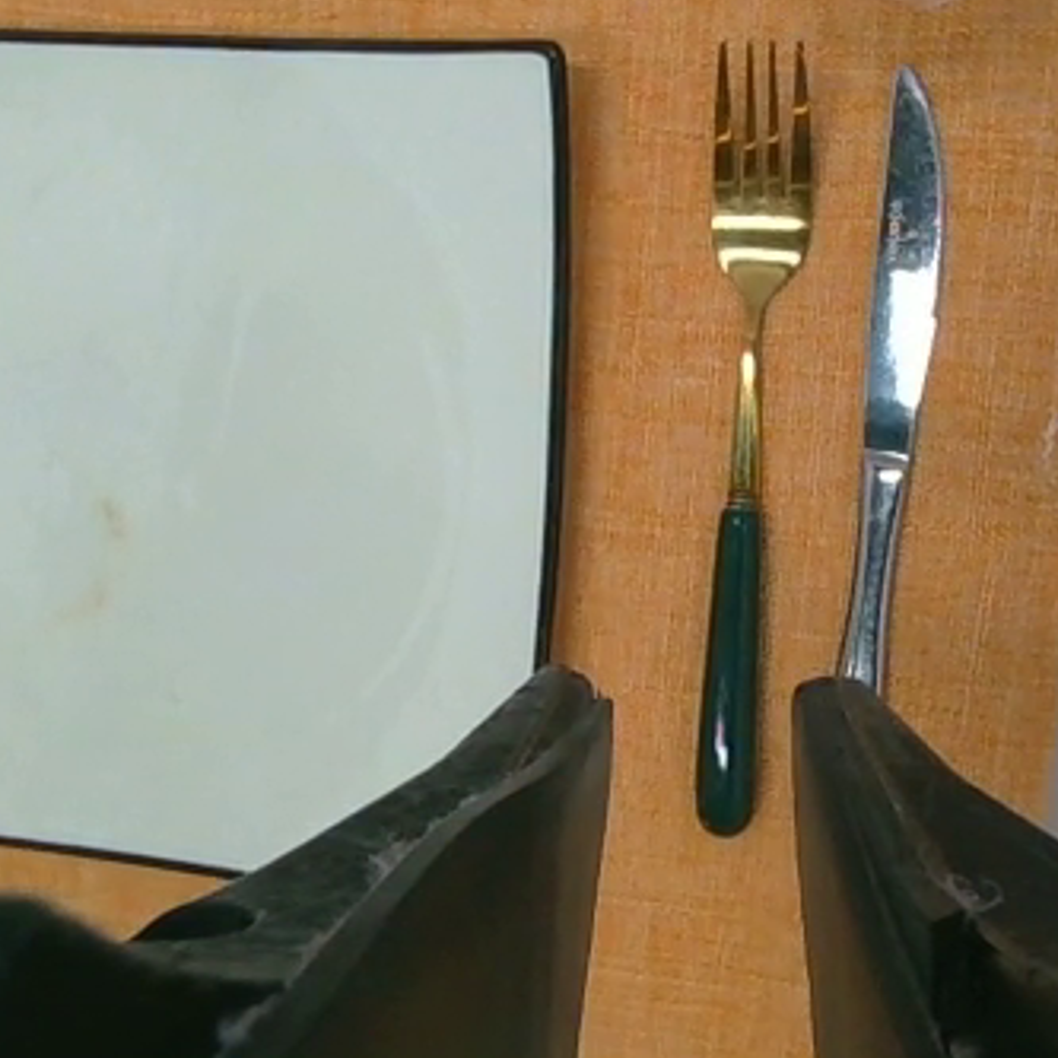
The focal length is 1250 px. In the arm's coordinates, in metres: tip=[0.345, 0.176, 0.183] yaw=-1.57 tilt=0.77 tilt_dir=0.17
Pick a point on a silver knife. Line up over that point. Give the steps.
Silver knife: pixel (910, 211)
Spot straight below the gripper: (809, 537)
Gap right in the picture ≈ 0.023 m
Gap up in the picture ≈ 0.078 m
Picture right, in the arm's axes = (cos(yaw), sin(yaw)) = (cos(-1.57), sin(-1.57)) = (0.001, -1.000)
Picture up, in the arm's axes = (-sin(yaw), cos(yaw)) = (1.000, 0.001)
Move = gap right × picture right + gap up × picture up = 0.023 × (0.001, -1.000) + 0.078 × (1.000, 0.001) = (0.078, -0.023) m
Goal = tip + move = (0.345, 0.176) + (0.078, -0.023) = (0.423, 0.153) m
Length of the move = √(0.078² + (-0.023)²) = 0.081 m
Lined up before the move (within 0.02 m)? 0.081 ≥ 0.02, so no
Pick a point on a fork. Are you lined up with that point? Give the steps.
Fork: pixel (764, 189)
Spot straight below the gripper: (809, 537)
Gap right in the picture ≈ -0.012 m
Gap up in the picture ≈ 0.084 m
Picture right, in the arm's axes = (cos(yaw), sin(yaw)) = (cos(-1.57), sin(-1.57)) = (0.001, -1.000)
Picture up, in the arm's axes = (-sin(yaw), cos(yaw)) = (1.000, 0.001)
Move = gap right × picture right + gap up × picture up = -0.012 × (0.001, -1.000) + 0.084 × (1.000, 0.001) = (0.084, 0.012) m
Goal = tip + move = (0.345, 0.176) + (0.084, 0.012) = (0.429, 0.188) m
Length of the move = √(0.084² + 0.012²) = 0.085 m
Lined up (within 0.02 m)? 0.085 ≥ 0.02, so no
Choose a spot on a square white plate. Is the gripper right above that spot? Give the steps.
Square white plate: pixel (185, 325)
Spot straight below the gripper: (809, 537)
Gap right in the picture ≈ -0.161 m
Gap up in the picture ≈ 0.053 m
Picture right, in the arm's axes = (cos(yaw), sin(yaw)) = (cos(-1.57), sin(-1.57)) = (0.001, -1.000)
Picture up, in the arm's axes = (-sin(yaw), cos(yaw)) = (1.000, 0.001)
Move = gap right × picture right + gap up × picture up = -0.161 × (0.001, -1.000) + 0.053 × (1.000, 0.001) = (0.053, 0.161) m
Goal = tip + move = (0.345, 0.176) + (0.053, 0.161) = (0.398, 0.337) m
Length of the move = √(0.053² + 0.161²) = 0.169 m
Lined up (within 0.02 m)? 0.169 ≥ 0.02, so no
